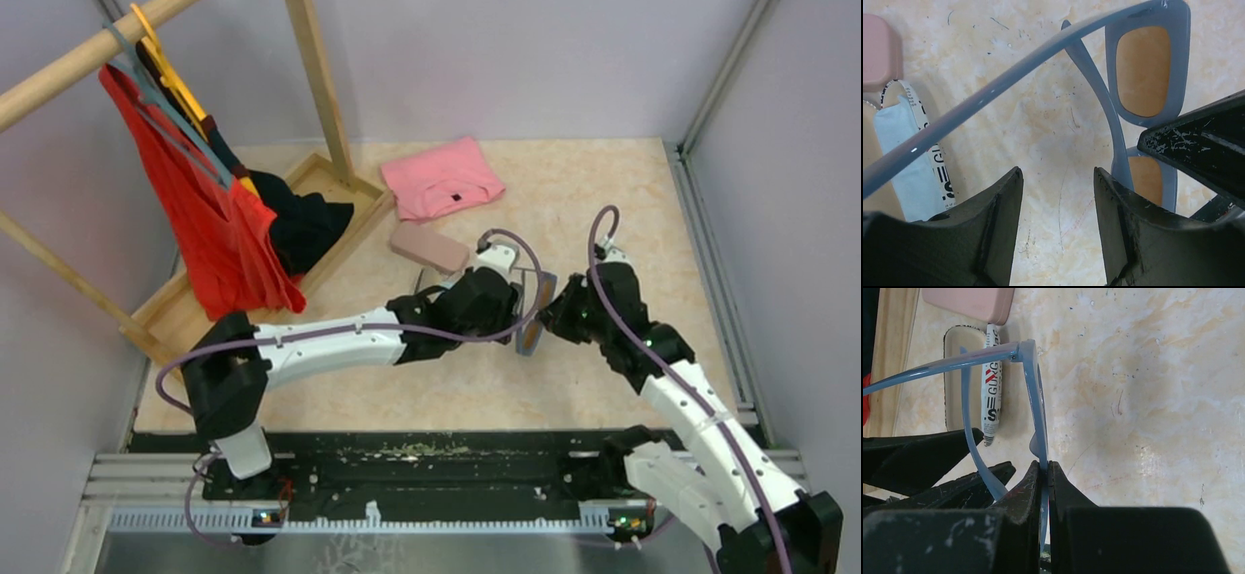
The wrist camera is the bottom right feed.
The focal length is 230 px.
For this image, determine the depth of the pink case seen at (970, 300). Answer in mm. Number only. 308
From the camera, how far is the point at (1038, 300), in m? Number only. 0.290
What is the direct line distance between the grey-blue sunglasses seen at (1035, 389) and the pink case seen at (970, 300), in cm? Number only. 28.3
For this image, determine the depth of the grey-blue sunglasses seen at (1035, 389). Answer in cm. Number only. 9.8
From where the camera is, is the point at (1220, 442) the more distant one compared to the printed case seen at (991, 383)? No
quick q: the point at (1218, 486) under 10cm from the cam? No
